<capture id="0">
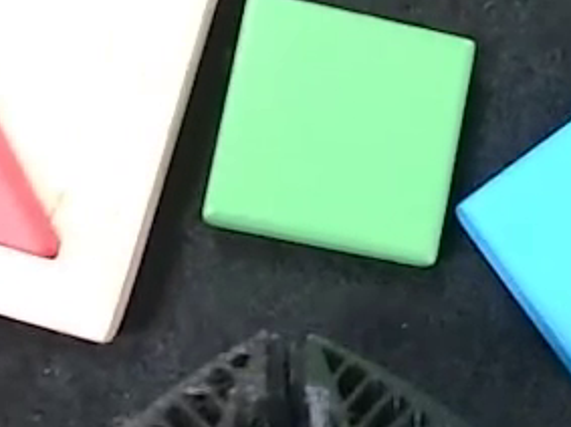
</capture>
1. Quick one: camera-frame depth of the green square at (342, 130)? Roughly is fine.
0.14 m
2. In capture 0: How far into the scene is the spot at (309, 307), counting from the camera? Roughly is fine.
0.15 m
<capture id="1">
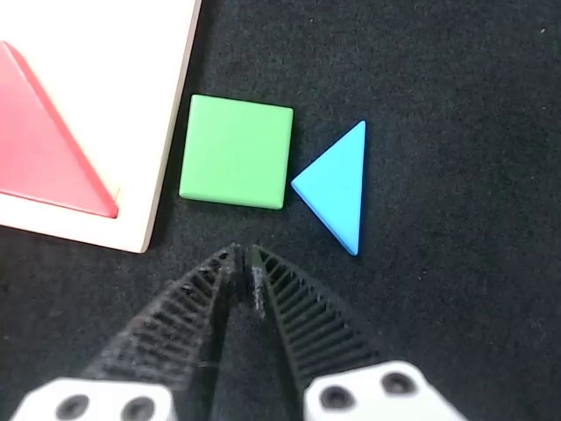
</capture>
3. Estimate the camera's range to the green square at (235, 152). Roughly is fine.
0.14 m
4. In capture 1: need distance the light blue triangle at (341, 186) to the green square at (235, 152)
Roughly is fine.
0.04 m
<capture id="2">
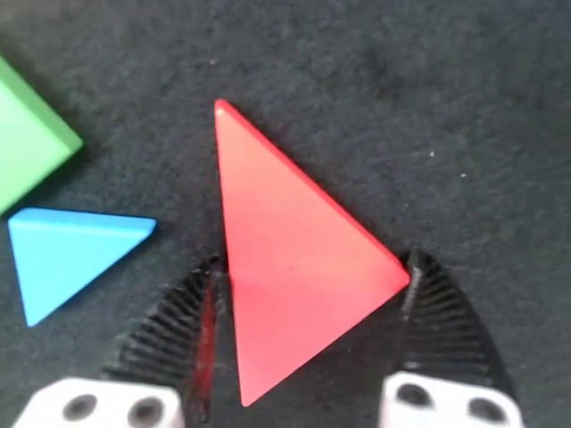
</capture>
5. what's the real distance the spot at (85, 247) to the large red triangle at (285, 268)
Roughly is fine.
0.05 m
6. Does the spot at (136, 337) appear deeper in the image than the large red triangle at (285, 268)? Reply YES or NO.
NO
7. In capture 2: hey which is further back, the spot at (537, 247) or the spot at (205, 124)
the spot at (537, 247)
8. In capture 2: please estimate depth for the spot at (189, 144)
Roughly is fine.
0.10 m
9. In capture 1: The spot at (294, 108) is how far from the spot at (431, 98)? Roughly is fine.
0.05 m
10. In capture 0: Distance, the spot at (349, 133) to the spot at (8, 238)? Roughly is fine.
0.05 m
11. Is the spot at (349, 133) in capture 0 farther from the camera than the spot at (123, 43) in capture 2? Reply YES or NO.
YES
